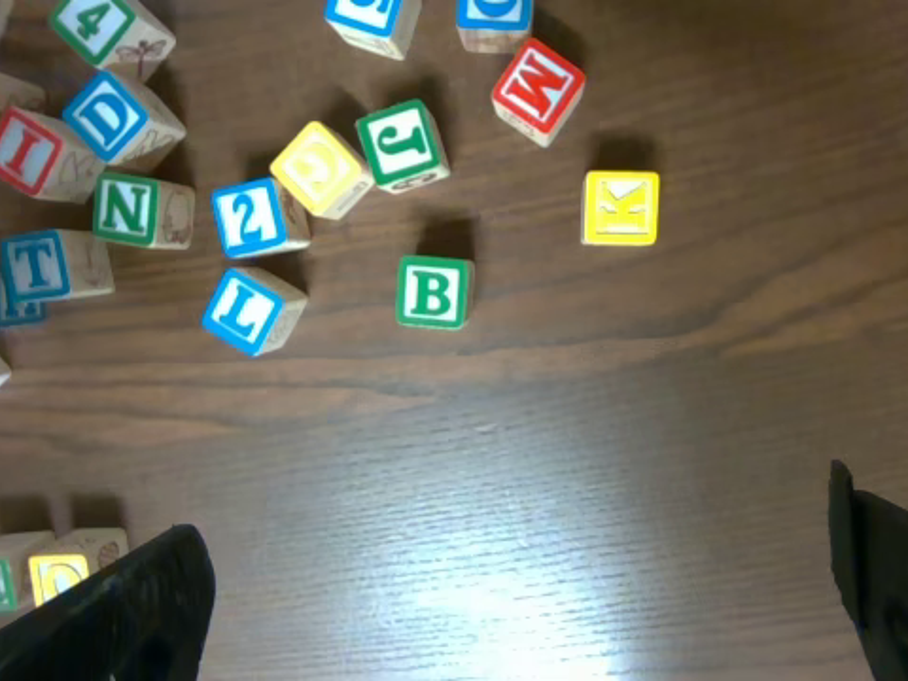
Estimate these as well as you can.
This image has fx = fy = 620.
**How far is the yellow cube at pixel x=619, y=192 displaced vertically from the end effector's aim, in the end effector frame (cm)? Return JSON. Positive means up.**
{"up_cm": 1.9}

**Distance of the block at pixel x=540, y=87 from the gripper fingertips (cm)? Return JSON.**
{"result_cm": 21.4}

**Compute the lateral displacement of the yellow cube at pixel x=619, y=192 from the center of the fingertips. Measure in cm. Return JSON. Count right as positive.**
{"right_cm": 4.8}

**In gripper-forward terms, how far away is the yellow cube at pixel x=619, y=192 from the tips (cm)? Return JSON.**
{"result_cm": 19.0}

